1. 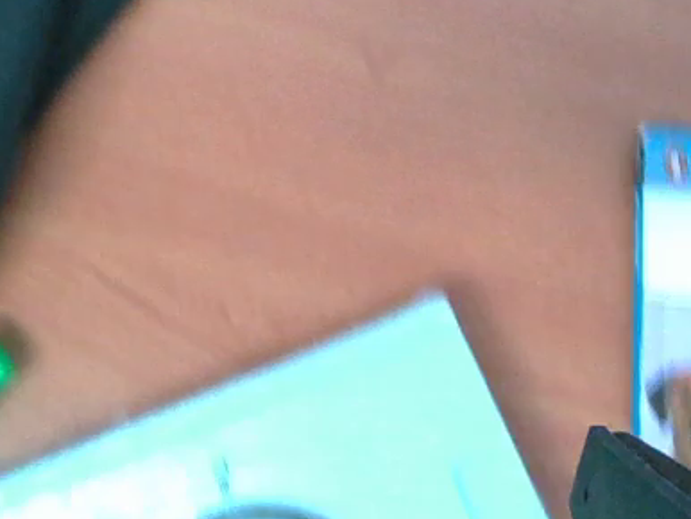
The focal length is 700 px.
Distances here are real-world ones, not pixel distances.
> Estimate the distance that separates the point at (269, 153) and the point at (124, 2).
roughly 0.105 m
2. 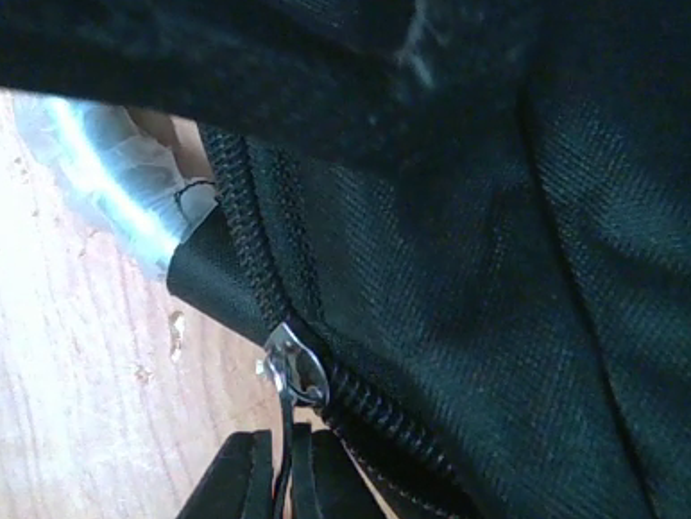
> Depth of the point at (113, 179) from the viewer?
roughly 0.136 m
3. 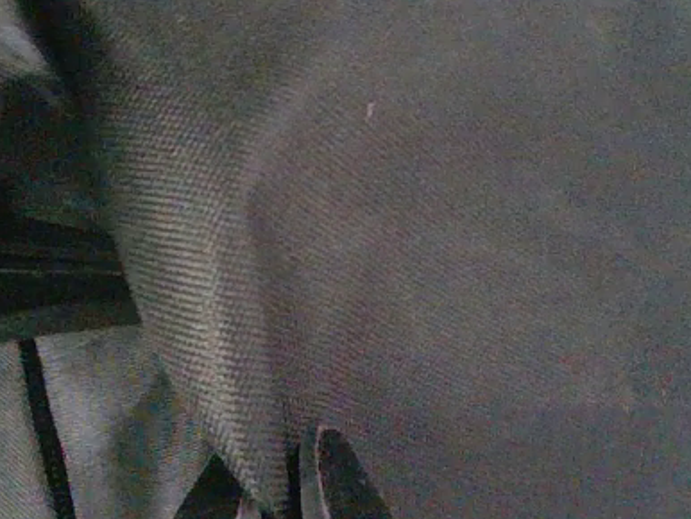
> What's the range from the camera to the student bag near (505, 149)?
roughly 0.214 m
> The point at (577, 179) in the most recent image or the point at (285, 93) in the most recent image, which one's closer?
the point at (285, 93) in the most recent image
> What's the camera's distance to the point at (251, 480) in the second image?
roughly 0.080 m
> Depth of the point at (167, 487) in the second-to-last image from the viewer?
roughly 0.152 m
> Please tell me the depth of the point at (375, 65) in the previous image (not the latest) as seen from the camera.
roughly 0.072 m
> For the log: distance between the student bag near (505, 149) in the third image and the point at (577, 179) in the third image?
roughly 0.027 m
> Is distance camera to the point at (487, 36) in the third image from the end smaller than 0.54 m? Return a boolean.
true
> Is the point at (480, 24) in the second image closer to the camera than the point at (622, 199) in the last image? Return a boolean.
true
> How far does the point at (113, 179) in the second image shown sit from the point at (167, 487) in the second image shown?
roughly 0.068 m
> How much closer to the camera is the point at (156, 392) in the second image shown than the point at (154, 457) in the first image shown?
0.114 m
